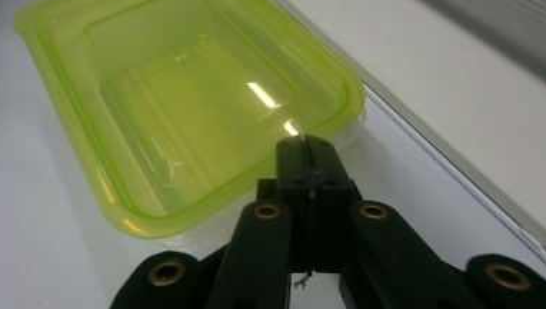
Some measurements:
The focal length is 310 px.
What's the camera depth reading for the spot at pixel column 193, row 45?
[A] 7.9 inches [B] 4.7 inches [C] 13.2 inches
[A] 7.9 inches
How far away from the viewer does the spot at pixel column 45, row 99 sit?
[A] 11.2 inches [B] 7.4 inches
[B] 7.4 inches
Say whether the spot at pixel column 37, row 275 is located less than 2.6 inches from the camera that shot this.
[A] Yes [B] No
[B] No
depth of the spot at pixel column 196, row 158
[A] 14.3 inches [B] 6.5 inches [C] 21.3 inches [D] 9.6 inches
[B] 6.5 inches
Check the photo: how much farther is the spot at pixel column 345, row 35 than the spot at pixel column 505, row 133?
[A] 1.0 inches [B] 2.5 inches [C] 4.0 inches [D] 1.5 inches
[D] 1.5 inches
